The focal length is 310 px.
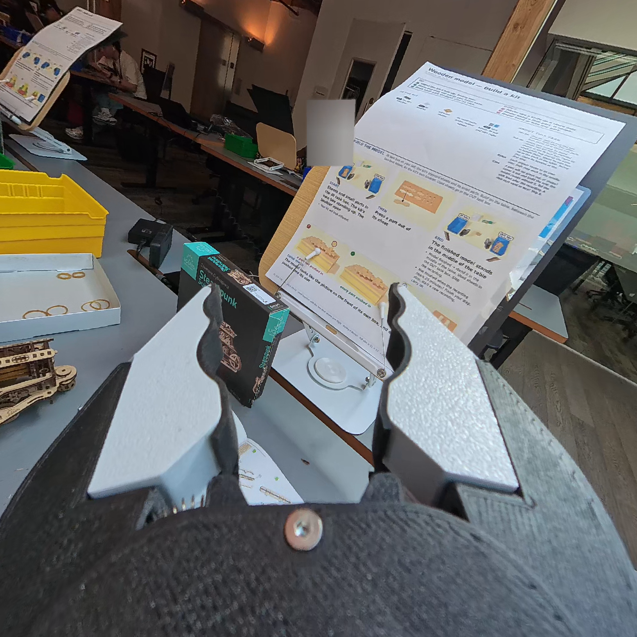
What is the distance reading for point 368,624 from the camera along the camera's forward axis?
42 mm

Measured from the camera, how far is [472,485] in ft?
0.204

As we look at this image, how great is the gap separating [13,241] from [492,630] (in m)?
0.729

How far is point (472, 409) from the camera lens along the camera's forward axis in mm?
76

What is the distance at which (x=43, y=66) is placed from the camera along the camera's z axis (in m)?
0.952

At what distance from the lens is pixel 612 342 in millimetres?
4137

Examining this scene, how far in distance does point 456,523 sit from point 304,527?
0.025 m

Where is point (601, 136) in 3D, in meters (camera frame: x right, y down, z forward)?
(0.332, -0.216, 0.374)

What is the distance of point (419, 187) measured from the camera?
1.339 ft

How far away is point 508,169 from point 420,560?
44.0 centimetres

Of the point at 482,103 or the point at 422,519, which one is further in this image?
the point at 482,103

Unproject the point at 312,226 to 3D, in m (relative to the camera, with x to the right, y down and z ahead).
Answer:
(-0.010, -0.142, 0.477)

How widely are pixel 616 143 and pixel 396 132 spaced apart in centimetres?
25.1

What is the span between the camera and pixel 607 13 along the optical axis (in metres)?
2.597

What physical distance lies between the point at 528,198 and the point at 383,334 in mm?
227

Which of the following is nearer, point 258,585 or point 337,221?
point 258,585

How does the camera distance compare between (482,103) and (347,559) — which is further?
(482,103)

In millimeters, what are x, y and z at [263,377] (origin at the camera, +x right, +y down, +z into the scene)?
(-77, 80, 439)

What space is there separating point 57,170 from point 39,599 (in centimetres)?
133.5

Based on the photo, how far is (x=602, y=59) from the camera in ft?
9.460

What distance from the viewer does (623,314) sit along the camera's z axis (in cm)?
444.7
